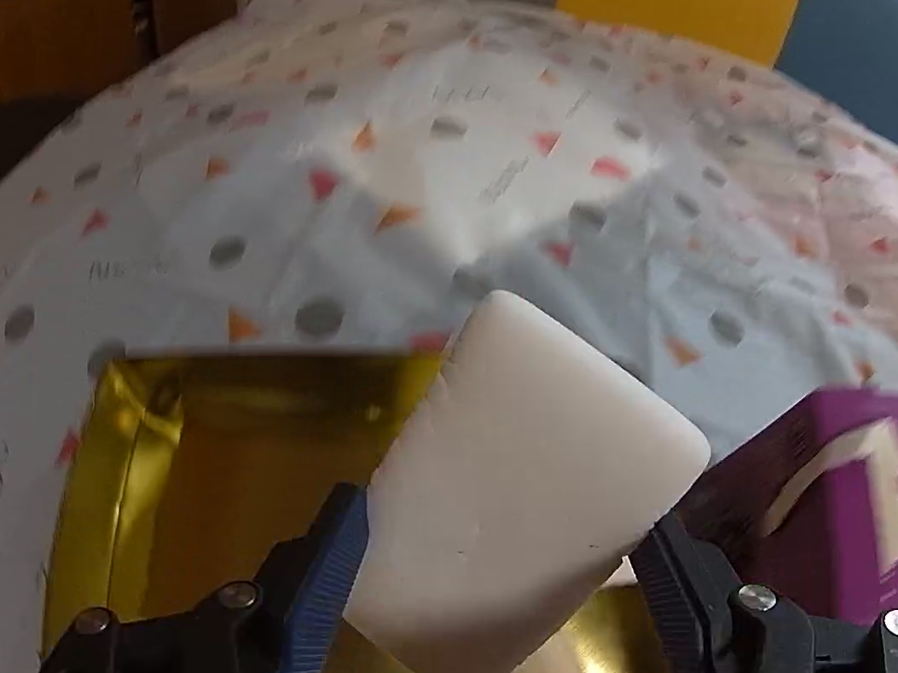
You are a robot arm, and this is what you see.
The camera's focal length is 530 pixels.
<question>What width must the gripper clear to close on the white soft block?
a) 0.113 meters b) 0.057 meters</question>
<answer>b)</answer>
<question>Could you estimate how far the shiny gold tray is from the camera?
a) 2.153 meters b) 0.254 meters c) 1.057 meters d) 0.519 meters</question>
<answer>b)</answer>
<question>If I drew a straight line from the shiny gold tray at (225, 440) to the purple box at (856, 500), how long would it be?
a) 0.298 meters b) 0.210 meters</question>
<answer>a)</answer>
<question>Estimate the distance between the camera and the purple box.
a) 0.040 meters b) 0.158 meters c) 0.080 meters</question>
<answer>b)</answer>
